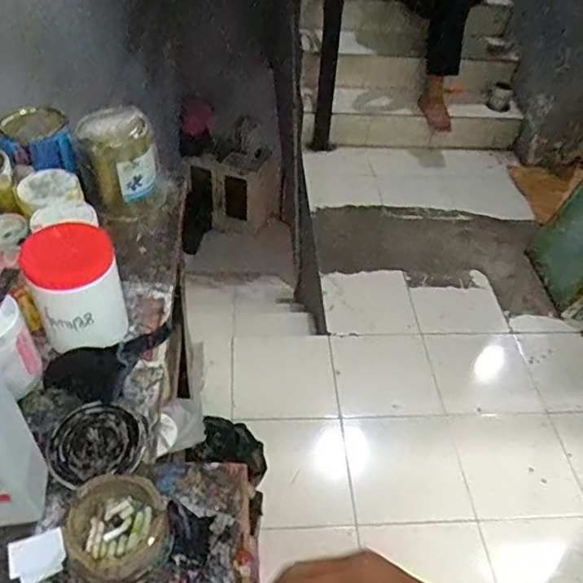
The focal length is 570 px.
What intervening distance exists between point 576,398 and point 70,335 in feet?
4.836

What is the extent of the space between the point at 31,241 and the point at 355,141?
2.109 metres

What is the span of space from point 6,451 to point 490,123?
230.0cm

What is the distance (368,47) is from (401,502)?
6.022 ft

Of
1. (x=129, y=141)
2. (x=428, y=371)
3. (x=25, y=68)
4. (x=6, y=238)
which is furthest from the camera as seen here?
(x=428, y=371)

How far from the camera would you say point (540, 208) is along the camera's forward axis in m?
2.337

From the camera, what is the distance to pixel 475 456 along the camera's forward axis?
1536 mm

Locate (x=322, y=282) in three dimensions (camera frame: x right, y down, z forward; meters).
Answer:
(0.109, -0.033, 1.990)

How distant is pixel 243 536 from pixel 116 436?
0.181m

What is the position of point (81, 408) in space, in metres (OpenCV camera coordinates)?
(-0.240, 0.134, 0.656)

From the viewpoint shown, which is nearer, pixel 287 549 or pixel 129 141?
pixel 129 141

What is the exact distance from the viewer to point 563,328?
1.831 meters

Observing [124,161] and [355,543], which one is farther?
[355,543]

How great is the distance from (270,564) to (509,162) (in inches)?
71.41

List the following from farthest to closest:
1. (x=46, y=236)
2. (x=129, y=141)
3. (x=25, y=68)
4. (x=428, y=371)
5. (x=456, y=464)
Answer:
(x=428, y=371) → (x=456, y=464) → (x=25, y=68) → (x=129, y=141) → (x=46, y=236)

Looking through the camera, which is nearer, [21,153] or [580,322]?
[21,153]

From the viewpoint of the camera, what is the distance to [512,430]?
63.00 inches

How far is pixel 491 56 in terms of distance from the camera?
2229 mm

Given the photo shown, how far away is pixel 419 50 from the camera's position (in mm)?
2360

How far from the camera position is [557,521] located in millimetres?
1460

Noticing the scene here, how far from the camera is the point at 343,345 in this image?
5.671 ft

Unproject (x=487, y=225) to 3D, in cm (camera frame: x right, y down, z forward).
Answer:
(65.8, -22.3, 192.5)

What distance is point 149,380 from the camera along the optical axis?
71.1cm
